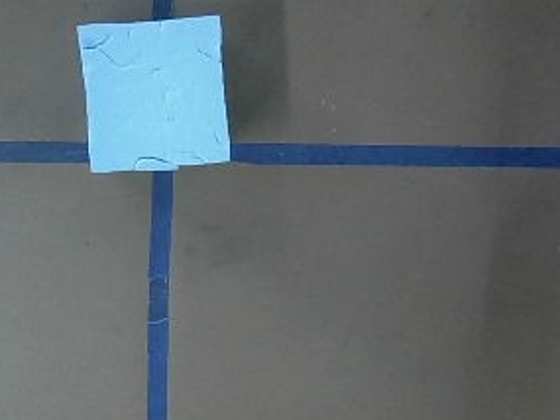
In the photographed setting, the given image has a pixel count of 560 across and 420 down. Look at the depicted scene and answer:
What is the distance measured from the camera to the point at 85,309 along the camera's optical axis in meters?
0.443

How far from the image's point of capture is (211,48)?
37.6 centimetres

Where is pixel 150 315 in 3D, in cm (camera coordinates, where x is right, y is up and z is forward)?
(-6.4, -5.2, 44.8)

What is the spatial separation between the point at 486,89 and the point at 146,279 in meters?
0.185

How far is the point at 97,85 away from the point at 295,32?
110 mm

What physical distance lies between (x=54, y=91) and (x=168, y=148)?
83mm

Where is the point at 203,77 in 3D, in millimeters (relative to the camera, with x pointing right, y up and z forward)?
(-32, 54, 377)

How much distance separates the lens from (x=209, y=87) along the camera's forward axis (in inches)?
14.87

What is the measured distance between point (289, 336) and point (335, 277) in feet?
0.121

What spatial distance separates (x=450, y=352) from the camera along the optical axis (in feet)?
1.547

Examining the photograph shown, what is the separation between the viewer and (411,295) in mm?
465

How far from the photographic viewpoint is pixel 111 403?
451 millimetres

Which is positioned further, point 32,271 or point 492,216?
point 492,216

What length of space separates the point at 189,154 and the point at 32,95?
9.7 centimetres

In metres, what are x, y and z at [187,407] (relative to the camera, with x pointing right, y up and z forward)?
(-0.046, -0.100, 0.457)

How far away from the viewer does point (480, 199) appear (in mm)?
462

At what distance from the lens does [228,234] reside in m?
0.448

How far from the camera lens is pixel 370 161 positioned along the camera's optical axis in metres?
0.453

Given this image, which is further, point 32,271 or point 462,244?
point 462,244

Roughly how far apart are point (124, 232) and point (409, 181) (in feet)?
0.459
